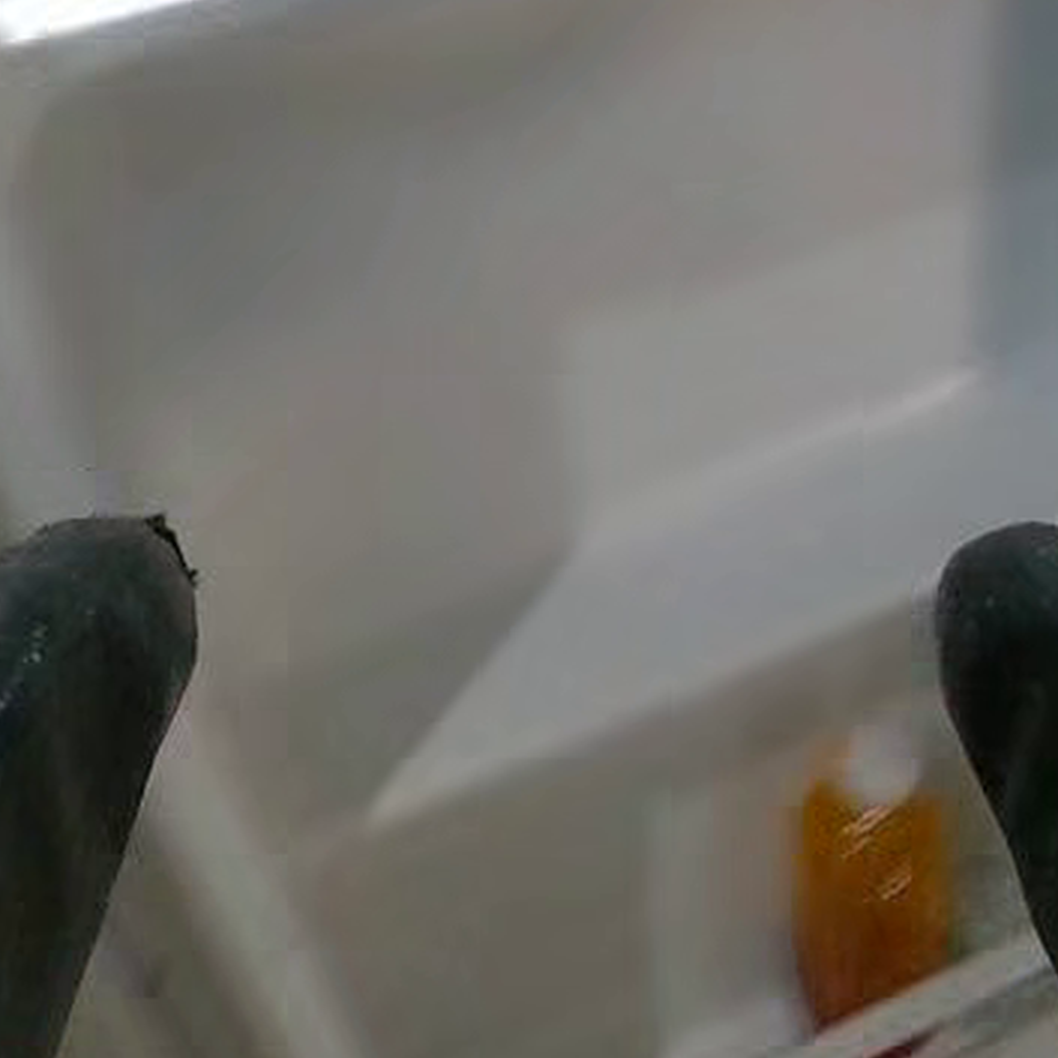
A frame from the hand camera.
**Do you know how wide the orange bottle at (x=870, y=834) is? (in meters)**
0.063 m.

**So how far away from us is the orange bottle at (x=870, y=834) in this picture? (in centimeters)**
50.1 cm.

